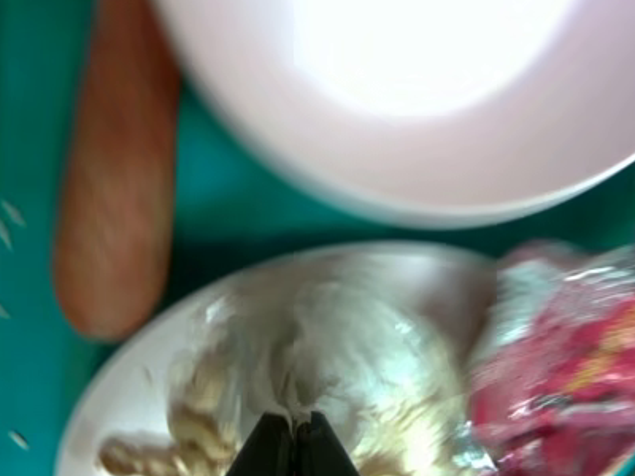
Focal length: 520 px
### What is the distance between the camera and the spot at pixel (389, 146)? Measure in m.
0.122

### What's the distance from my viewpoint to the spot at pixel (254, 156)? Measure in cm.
14.3

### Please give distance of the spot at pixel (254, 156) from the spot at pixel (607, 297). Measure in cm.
9.4

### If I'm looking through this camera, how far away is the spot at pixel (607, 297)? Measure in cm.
12.1

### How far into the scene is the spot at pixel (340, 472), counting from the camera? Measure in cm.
6.8

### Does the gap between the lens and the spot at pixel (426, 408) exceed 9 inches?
no

